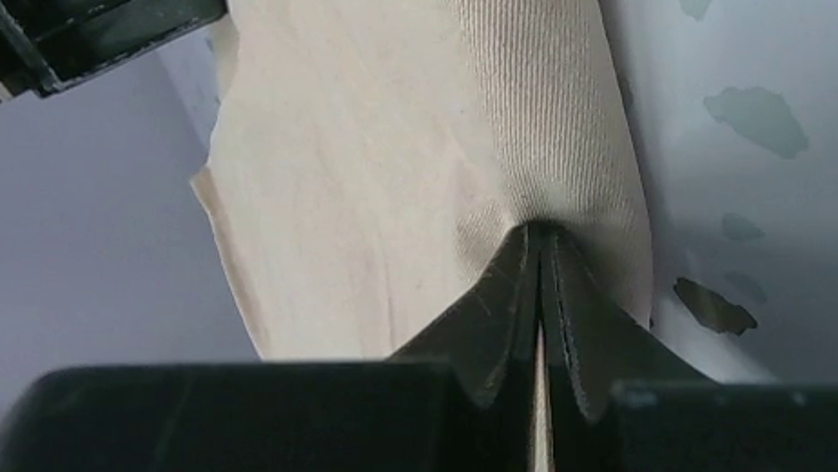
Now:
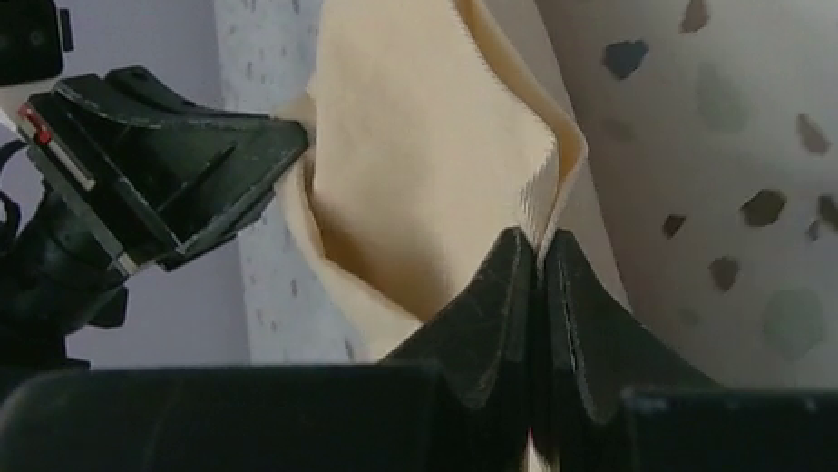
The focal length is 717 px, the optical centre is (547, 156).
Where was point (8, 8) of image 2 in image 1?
out of view
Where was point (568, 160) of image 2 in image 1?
moved
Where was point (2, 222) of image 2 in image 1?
out of view
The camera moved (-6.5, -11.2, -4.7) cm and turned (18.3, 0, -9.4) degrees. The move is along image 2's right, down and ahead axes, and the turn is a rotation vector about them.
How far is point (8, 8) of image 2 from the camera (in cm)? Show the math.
Same point in image 1: out of view, so can't triangulate
Depth by eye ≈ 33.5 cm
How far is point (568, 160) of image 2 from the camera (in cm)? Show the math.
Same point in image 1: it moved, so can't triangulate
Depth by eye ≈ 15.7 cm
